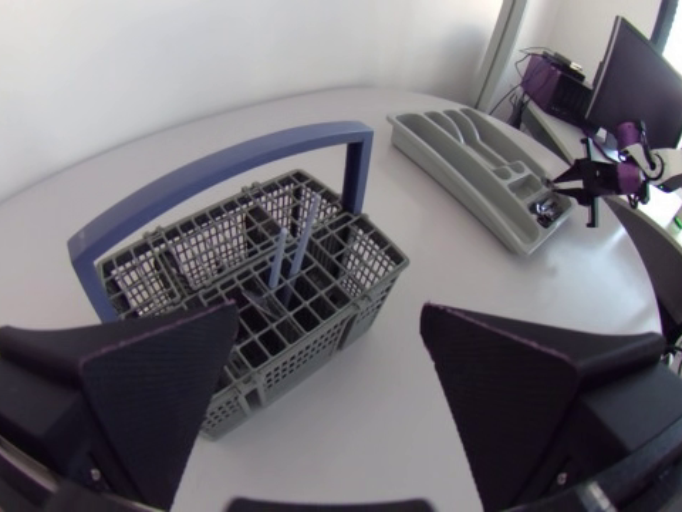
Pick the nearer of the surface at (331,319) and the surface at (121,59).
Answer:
surface at (331,319)
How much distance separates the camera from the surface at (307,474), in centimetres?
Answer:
24.4
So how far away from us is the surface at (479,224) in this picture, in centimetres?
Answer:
49.5
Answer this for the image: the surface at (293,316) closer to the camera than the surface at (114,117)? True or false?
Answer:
true
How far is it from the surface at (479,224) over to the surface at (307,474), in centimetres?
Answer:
43.7
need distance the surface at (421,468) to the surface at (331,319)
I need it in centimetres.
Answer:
19.1
